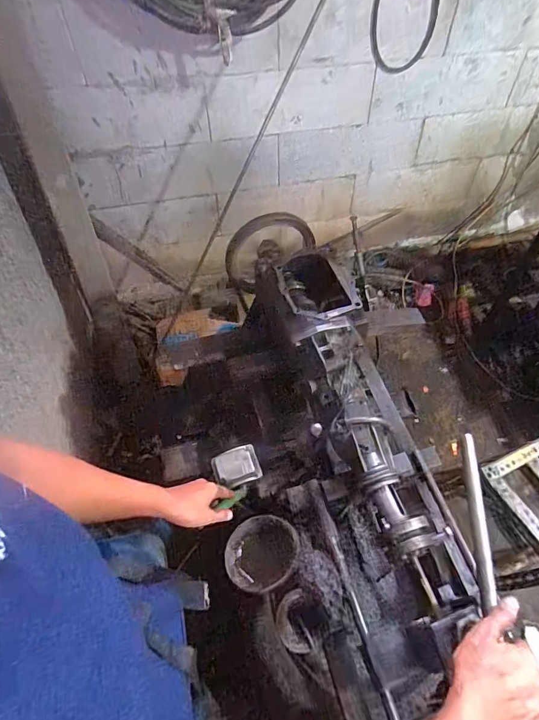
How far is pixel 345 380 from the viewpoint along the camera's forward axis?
73.9 centimetres

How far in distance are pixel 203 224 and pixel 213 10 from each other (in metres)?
0.720

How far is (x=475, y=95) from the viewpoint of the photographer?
1489 millimetres

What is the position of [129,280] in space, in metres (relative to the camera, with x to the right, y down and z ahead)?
(-0.622, -0.354, 1.856)

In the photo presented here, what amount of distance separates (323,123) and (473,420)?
125.9 centimetres

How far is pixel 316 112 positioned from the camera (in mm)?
1441

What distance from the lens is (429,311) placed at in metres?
1.837

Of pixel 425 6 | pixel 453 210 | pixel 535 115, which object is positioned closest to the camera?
pixel 425 6

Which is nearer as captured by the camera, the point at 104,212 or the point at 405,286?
the point at 104,212

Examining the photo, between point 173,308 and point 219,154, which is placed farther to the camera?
point 173,308

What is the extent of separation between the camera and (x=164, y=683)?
1.348 feet

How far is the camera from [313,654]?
0.616 m

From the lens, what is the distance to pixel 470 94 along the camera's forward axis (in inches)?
58.34

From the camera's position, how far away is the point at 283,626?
64.3 cm

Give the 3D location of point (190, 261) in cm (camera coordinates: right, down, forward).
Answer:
(-35.1, -43.8, 184.0)

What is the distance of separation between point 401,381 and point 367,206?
30.85 inches

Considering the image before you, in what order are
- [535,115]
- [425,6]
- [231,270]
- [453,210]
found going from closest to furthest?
[231,270], [425,6], [535,115], [453,210]

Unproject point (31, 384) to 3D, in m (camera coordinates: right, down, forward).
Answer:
(-0.665, 0.069, 1.180)

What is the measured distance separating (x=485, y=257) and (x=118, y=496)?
1925 mm

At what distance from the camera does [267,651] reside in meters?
0.635

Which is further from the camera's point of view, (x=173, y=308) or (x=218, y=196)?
(x=173, y=308)

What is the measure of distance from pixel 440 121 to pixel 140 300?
4.816ft

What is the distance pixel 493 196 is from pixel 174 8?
152.7cm
